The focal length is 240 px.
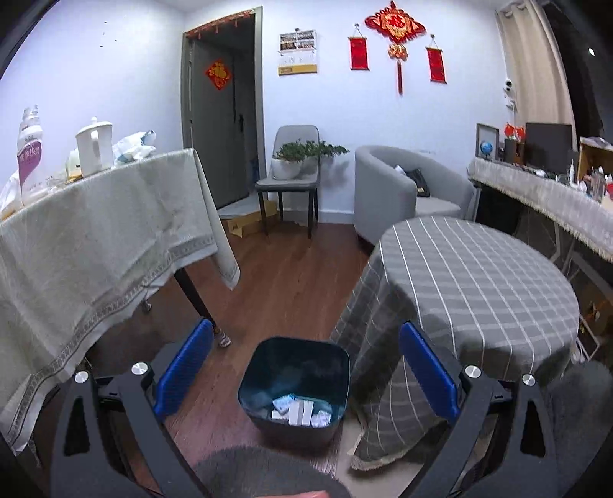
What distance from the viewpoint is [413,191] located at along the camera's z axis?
102.1 cm

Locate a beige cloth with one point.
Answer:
(96, 230)

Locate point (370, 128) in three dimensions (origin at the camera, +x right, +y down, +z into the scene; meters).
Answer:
(0.507, -0.974, 1.588)

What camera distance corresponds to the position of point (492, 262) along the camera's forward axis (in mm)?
374

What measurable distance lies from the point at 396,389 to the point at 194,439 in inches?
24.99

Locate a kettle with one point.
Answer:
[94,146]

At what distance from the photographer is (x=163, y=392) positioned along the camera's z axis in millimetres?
61

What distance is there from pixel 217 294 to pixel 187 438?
77.4 centimetres

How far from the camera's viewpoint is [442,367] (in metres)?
0.072

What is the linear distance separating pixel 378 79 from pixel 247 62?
6.219 feet

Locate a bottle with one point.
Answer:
[29, 153]

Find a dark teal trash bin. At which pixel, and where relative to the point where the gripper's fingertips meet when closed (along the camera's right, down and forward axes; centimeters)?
(295,383), offset (-2.8, 36.4, 51.7)

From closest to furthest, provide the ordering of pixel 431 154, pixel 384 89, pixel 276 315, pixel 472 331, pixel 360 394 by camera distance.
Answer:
pixel 472 331 < pixel 360 394 < pixel 276 315 < pixel 384 89 < pixel 431 154

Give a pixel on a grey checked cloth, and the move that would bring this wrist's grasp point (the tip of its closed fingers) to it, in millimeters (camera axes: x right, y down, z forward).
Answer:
(475,284), offset (286, 15, 186)

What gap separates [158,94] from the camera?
4.708ft

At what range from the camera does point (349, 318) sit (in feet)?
1.710

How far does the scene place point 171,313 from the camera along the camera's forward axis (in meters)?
1.021

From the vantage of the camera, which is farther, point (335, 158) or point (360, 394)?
point (335, 158)

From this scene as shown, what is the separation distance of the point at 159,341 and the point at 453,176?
1.933 meters

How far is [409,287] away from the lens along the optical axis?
322 mm

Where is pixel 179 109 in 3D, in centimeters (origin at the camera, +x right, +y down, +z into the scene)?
(-124.0, -142.4, 175.7)

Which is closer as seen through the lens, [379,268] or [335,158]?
[379,268]
